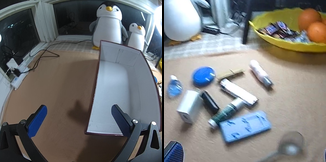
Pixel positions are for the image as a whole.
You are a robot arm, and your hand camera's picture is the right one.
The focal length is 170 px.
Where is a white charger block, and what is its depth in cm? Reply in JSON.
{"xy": [188, 108], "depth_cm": 26.7}
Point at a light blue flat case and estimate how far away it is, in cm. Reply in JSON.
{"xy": [245, 126], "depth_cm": 27.4}
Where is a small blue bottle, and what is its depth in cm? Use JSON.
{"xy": [174, 87], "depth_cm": 32.9}
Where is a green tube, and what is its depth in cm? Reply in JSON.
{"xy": [225, 113], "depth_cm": 28.3}
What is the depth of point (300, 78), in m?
0.35
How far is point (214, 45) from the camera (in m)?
0.45
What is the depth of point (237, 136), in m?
0.26
